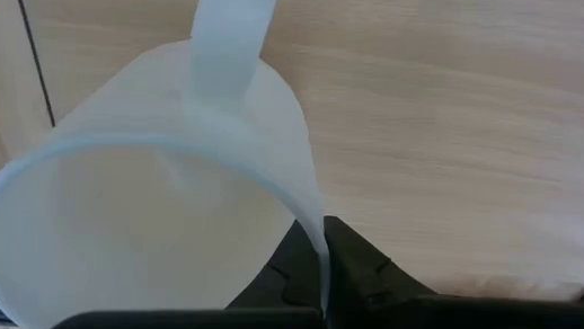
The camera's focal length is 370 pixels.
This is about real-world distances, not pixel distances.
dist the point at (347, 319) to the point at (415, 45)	14.1 centimetres
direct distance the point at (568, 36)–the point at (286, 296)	18.7 centimetres
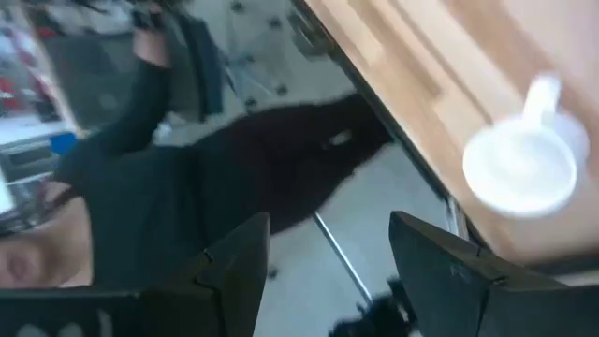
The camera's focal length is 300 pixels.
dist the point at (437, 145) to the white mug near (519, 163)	10.3 centimetres
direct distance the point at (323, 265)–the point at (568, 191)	192.9 centimetres
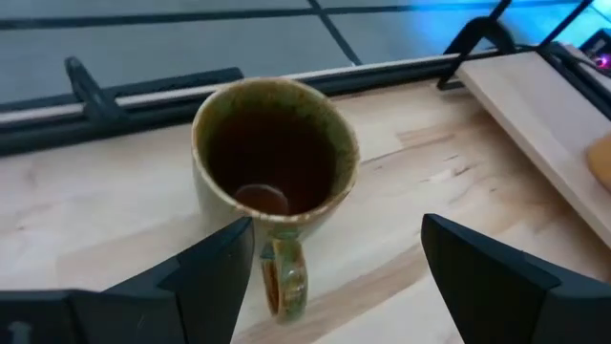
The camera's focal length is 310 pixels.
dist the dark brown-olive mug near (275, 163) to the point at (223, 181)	4.4 centimetres
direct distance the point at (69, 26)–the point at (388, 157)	159.0 centimetres
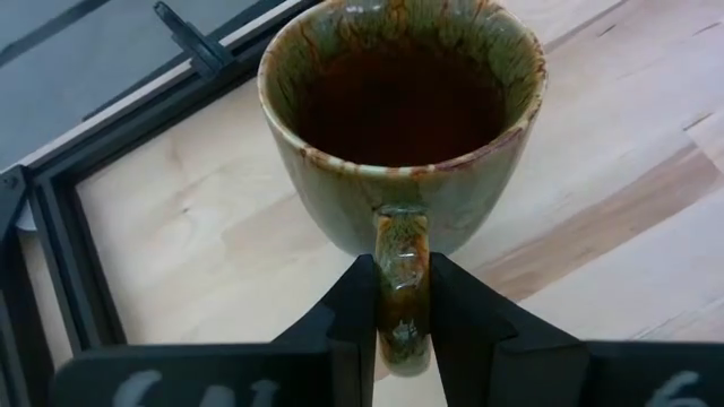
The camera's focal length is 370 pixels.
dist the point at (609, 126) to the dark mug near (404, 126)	14.8 centimetres
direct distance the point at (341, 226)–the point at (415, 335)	4.5 centimetres
